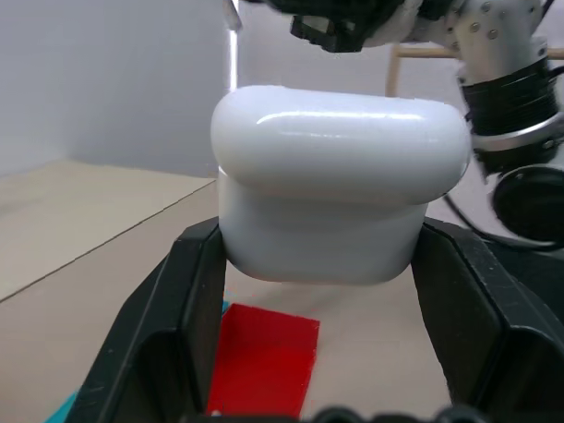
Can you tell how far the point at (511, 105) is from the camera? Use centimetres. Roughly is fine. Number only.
26
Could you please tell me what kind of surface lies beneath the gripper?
It is a plain, flat, light beige surface that looks like a tabletop.
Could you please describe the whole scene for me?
A glossy, rounded white object that looks like a small case is held between two black gripper fingers. Below it, a red, square-looking item with bits of blue nearby rests on a light beige surface. Part of a robot arm in silver and black appears in the background on the right, in front of a pale wall.
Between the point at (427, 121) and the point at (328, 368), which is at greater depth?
point at (328, 368)
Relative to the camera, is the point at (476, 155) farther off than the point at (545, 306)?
Yep.
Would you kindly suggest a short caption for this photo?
Gripper holding a glossy white case
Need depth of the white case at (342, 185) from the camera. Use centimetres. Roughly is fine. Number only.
7
